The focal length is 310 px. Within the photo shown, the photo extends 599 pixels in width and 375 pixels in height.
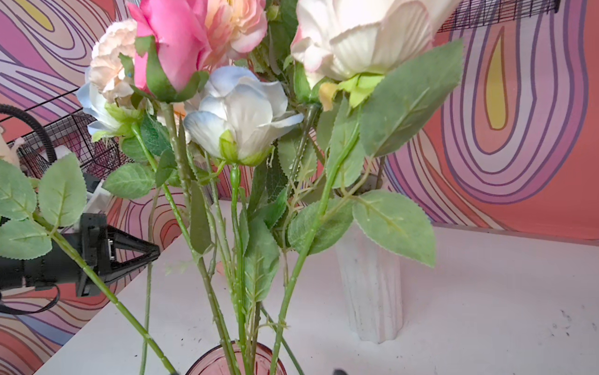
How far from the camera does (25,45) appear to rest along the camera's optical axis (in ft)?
1.874

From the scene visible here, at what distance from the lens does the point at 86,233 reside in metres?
0.328

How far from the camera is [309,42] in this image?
0.645 ft

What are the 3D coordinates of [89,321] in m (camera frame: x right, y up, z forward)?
(-0.483, -0.287, 0.630)

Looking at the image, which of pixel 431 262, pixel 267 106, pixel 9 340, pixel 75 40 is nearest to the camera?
pixel 431 262

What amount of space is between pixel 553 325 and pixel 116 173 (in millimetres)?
582

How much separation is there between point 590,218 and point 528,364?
0.296 m

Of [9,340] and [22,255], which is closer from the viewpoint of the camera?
[22,255]

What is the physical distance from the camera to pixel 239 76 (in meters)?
0.205

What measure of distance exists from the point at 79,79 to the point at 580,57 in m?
0.904

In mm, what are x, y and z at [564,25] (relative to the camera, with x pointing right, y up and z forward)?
(356, 205, 512)

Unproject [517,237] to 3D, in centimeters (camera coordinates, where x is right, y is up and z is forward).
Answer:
(37.9, -8.8, 62.1)

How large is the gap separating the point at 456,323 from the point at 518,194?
0.890ft

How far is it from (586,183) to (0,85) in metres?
1.049

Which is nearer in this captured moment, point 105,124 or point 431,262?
point 431,262

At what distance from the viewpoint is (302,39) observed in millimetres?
198

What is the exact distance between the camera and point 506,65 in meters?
0.559

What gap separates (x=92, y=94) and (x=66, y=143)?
0.495 metres

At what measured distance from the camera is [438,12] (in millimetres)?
166

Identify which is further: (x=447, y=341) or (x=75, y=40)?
(x=75, y=40)

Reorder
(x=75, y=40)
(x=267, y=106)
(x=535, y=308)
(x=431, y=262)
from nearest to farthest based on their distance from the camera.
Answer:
1. (x=431, y=262)
2. (x=267, y=106)
3. (x=535, y=308)
4. (x=75, y=40)

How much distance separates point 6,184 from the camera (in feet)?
0.652

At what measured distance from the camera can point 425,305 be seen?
0.529 m
